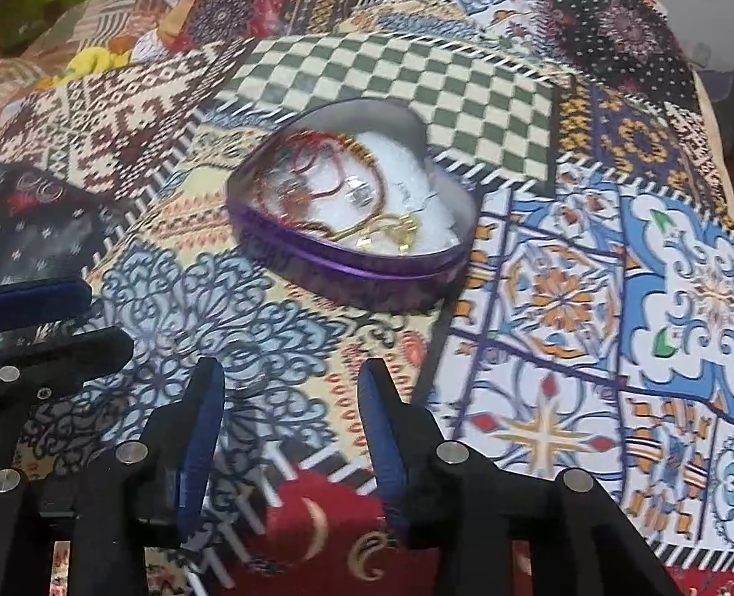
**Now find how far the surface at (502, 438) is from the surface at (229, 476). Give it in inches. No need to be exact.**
4in

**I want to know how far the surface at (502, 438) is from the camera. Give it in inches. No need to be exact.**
6in

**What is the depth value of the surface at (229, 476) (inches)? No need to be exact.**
5in

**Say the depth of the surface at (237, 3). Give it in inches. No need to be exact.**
18in

